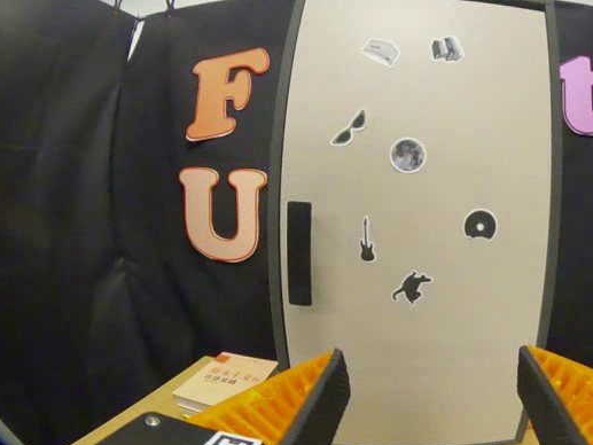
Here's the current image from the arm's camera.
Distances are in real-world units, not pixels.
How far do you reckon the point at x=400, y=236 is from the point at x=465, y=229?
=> 7.8 cm
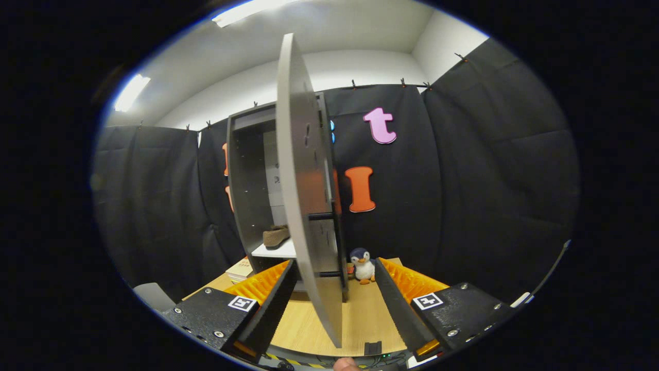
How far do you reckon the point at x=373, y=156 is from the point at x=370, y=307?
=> 85.7 cm
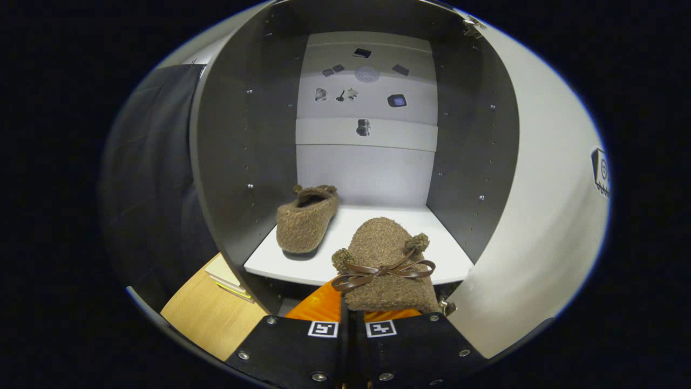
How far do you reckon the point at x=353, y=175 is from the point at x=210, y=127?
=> 33.2 cm
